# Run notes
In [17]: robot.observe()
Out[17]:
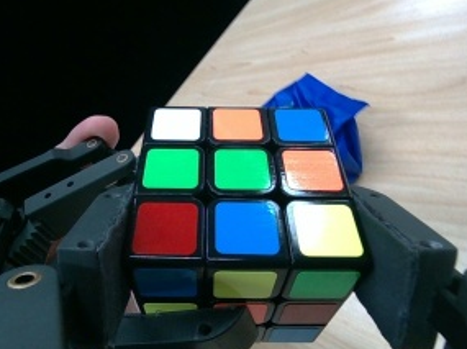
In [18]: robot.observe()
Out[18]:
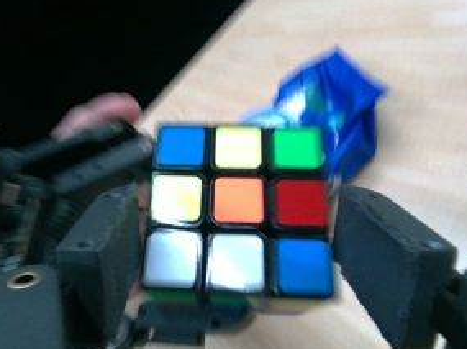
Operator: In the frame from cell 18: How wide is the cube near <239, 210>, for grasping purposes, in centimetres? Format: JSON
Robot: {"value_cm": 5.4}
